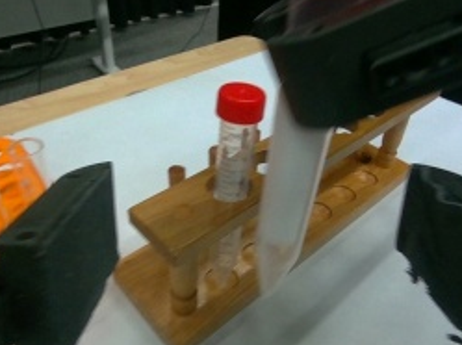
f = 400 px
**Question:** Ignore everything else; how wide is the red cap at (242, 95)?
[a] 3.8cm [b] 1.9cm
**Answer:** [b] 1.9cm

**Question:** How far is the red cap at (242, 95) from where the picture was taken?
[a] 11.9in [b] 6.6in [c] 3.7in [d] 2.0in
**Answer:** [b] 6.6in

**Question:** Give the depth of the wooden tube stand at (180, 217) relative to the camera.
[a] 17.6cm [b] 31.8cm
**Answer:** [a] 17.6cm

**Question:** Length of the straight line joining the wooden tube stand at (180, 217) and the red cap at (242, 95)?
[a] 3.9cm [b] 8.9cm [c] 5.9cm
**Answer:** [c] 5.9cm

